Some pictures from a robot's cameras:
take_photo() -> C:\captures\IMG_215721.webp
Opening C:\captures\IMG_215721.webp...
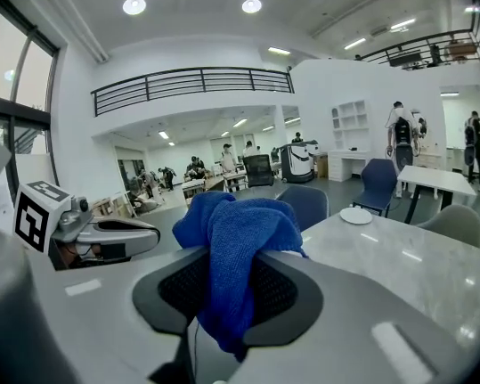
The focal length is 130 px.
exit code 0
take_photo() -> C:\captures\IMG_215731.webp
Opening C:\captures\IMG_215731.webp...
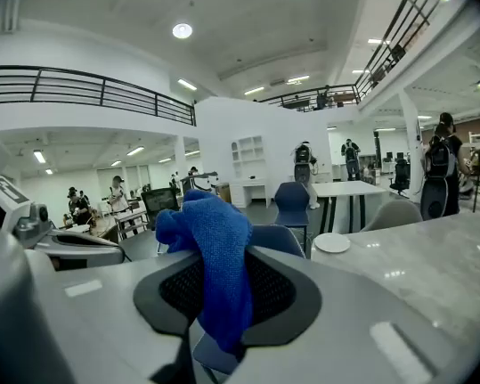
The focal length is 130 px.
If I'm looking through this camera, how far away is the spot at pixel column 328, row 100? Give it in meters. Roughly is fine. 4.0
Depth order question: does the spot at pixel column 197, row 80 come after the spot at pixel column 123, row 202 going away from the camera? Yes.
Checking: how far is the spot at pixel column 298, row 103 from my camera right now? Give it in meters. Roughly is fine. 4.3
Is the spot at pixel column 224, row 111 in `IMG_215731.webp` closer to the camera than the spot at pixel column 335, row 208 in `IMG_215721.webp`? No.
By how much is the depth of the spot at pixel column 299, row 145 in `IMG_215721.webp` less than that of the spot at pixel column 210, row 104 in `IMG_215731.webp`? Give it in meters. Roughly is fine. 0.6
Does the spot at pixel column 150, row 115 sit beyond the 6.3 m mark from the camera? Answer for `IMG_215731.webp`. No.
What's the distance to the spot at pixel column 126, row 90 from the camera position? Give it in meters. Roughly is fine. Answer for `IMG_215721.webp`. 2.3
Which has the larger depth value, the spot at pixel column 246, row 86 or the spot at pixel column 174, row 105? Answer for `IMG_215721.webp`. spot at pixel column 246, row 86
